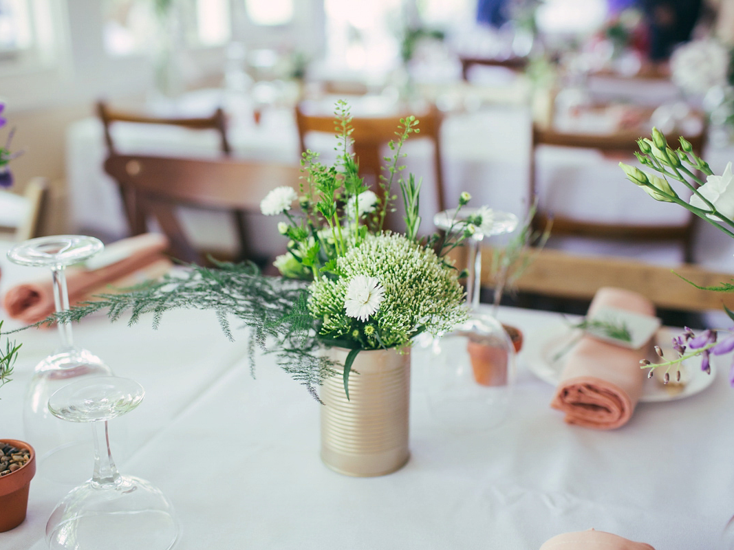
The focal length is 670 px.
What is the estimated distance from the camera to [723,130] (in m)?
2.47

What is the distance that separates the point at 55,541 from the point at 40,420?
20 centimetres

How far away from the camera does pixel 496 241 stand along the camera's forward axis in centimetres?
234

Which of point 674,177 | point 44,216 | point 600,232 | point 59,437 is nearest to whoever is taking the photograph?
point 674,177

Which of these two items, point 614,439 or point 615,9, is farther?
point 615,9

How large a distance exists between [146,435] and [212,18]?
4.30 metres

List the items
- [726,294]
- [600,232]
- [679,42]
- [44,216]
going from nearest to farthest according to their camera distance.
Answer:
1. [726,294]
2. [44,216]
3. [600,232]
4. [679,42]

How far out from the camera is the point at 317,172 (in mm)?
658

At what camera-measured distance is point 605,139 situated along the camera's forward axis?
1.76 meters

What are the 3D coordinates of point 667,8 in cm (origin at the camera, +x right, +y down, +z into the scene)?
(239, -212, 533)

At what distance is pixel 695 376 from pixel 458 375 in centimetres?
38

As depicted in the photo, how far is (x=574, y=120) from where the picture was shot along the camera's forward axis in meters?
2.82

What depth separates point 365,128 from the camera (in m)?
1.84

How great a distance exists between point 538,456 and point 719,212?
41cm

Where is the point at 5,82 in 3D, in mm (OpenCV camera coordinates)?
(-1629, -869, 2971)

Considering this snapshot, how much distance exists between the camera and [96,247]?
78cm

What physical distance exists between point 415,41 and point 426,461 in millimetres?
2780

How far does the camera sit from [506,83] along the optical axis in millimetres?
3921

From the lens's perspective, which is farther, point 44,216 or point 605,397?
point 44,216

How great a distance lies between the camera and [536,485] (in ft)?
2.62

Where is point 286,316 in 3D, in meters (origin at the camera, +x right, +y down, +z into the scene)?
(-0.09, 0.05, 0.72)

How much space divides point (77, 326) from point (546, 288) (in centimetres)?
91

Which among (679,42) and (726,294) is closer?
(726,294)
